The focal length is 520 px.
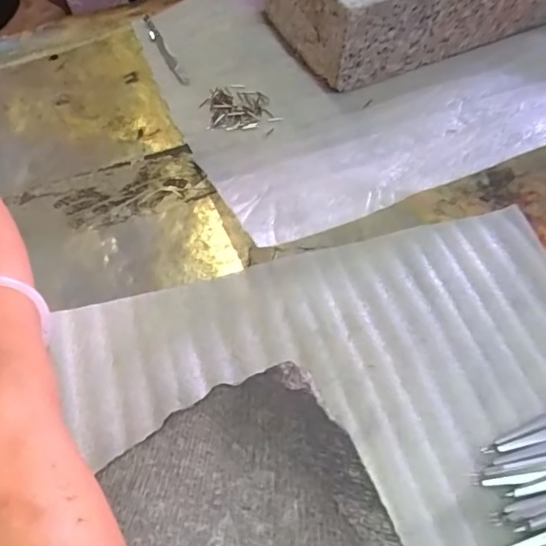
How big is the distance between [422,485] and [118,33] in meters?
0.449

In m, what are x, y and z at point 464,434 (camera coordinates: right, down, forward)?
(0.100, 0.084, 0.292)

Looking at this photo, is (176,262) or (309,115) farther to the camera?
(309,115)

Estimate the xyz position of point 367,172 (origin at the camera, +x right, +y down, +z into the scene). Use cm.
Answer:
(6.4, -7.0, 36.2)

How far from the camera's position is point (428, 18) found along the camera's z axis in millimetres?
408

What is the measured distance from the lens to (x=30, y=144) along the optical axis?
39.5cm

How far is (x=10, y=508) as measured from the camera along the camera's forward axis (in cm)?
12.7

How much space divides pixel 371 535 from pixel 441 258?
0.611ft

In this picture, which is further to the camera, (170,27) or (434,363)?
(170,27)

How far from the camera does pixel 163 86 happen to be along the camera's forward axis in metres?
0.438

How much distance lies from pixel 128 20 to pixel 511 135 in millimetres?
357

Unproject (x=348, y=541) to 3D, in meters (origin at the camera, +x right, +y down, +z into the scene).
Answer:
(0.029, 0.104, 0.215)

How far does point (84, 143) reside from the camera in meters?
0.402

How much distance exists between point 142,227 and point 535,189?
0.922 ft

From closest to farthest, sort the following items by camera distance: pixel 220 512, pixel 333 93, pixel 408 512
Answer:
pixel 220 512 → pixel 408 512 → pixel 333 93

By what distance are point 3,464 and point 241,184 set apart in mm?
257

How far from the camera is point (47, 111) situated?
41.6 centimetres

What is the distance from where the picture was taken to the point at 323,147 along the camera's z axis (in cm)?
38.8

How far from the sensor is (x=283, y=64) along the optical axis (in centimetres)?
45.4

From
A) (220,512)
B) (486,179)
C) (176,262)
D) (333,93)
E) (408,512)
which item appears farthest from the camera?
(333,93)

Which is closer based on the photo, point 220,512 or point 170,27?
point 220,512

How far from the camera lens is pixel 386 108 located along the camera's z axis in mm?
417

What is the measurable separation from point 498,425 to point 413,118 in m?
0.229
